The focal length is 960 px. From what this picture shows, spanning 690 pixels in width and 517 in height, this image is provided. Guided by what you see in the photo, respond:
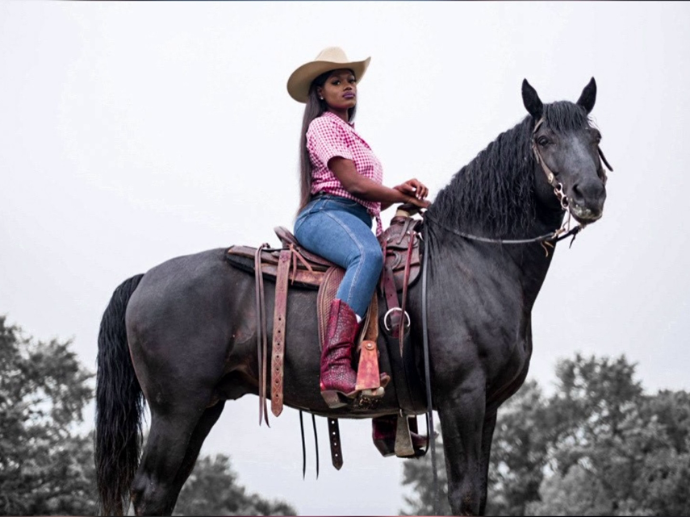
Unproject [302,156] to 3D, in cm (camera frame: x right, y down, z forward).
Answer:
(-25, -59, 549)

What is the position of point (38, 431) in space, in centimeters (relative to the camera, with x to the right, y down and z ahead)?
(-289, 163, 903)

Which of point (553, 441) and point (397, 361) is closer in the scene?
point (397, 361)

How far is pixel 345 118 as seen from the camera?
18.3 ft

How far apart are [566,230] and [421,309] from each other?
2.86 feet

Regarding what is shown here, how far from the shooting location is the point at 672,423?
9168 mm

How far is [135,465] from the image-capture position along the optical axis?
5.41m

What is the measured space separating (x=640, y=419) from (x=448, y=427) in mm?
4959

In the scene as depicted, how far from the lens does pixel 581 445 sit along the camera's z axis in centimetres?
940

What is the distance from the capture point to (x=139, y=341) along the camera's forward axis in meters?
5.17

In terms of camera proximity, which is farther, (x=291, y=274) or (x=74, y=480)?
(x=74, y=480)

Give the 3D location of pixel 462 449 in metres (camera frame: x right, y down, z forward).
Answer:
(0.59, 0.97, 4.86)

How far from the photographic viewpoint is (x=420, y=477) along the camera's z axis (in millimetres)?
9331

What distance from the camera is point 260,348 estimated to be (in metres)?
5.13

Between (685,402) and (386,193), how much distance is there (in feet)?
17.2

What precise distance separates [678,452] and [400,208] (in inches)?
205

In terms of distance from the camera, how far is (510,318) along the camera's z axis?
503 centimetres

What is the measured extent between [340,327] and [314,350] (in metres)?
0.31

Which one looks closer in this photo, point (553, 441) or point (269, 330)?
point (269, 330)

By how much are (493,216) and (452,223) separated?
25 centimetres

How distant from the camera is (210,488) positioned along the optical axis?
366 inches
